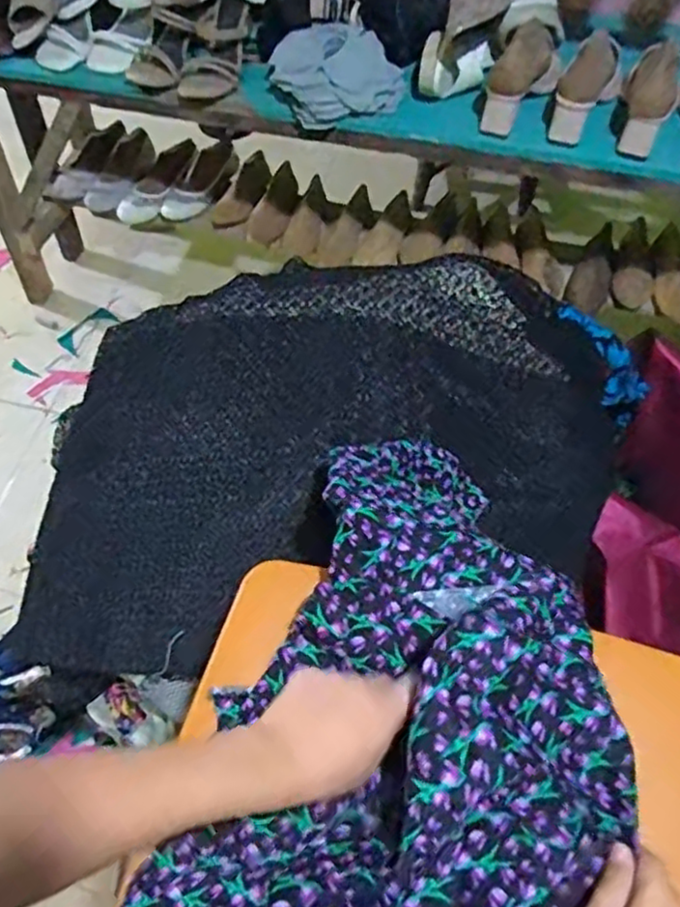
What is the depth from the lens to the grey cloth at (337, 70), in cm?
105.2
